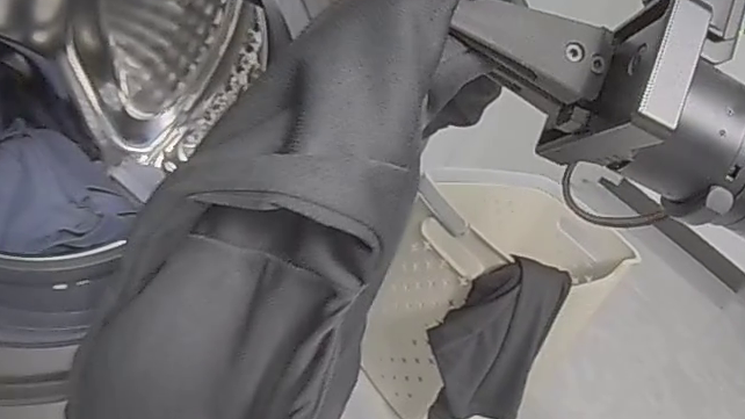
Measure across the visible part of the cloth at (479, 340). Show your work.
True span ≈ 13.6 cm
Edges: (437, 323), (533, 363)
Apparent span = √((533 − 437)² + (363 − 323)²) = 104 px
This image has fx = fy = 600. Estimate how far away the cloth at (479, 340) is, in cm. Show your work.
Distance = focal length × true span / apparent span = 600 × 13.6 / 104 = 78.5 cm
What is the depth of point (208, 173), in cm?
20.1
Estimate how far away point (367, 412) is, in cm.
94.3
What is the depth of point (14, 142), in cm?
57.0
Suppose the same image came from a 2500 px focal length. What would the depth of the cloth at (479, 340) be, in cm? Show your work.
Distance = focal length × true span / apparent span = 2500 × 13.6 / 104 = 326.9 cm
